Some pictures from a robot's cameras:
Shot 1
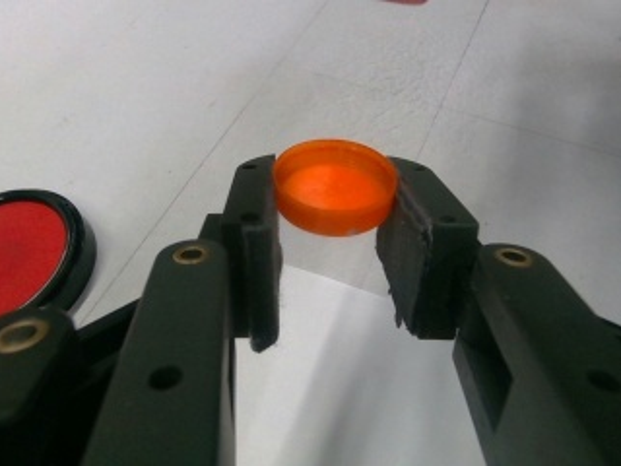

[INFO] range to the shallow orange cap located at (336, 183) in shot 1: 3.5 inches.
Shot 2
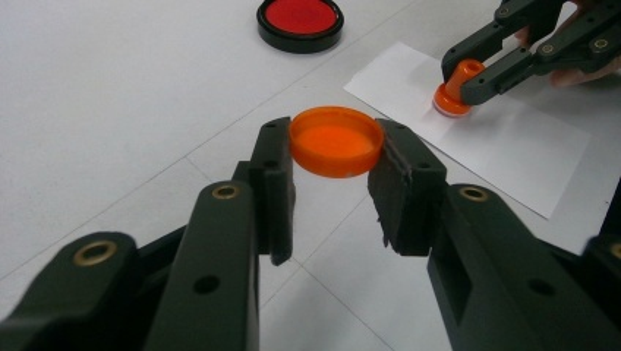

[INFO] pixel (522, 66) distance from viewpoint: 7.2 inches.
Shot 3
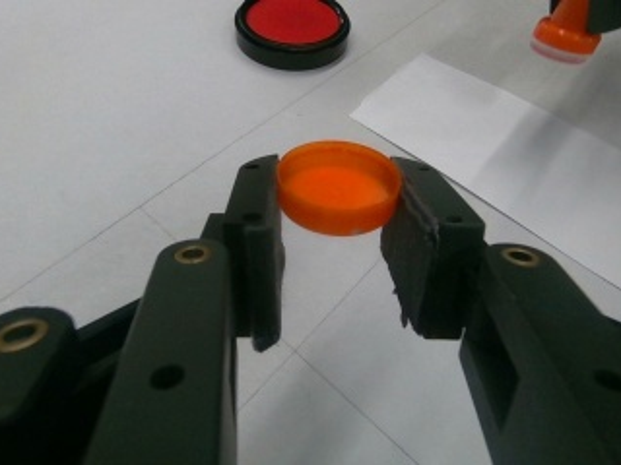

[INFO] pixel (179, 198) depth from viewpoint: 7.3 inches.
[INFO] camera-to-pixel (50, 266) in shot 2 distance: 2.2 inches.
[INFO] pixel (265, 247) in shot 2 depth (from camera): 3.5 inches.
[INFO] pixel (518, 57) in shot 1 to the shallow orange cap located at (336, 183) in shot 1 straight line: 7.8 inches.
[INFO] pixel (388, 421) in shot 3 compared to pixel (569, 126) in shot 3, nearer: Pixel (388, 421) in shot 3.
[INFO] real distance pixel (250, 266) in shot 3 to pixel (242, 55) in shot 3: 7.9 inches.
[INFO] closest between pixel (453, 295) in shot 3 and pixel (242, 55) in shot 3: Pixel (453, 295) in shot 3.
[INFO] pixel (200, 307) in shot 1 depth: 2.4 inches.
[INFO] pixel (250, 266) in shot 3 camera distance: 3.2 inches.
